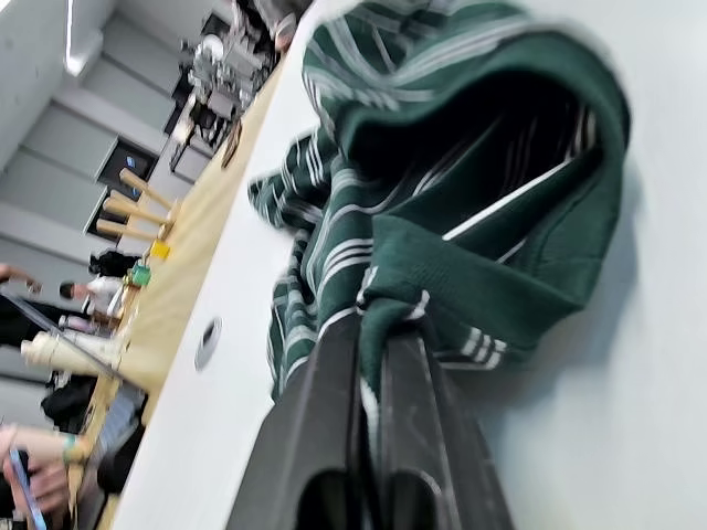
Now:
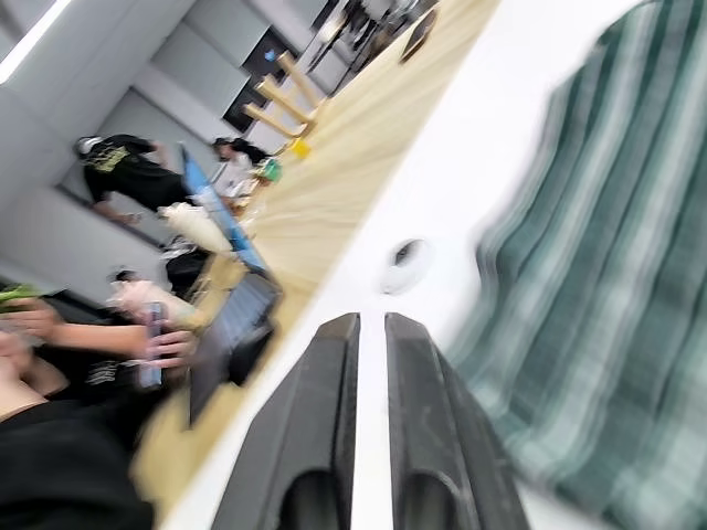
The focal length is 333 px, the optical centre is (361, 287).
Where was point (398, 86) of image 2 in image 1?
[221, 187]
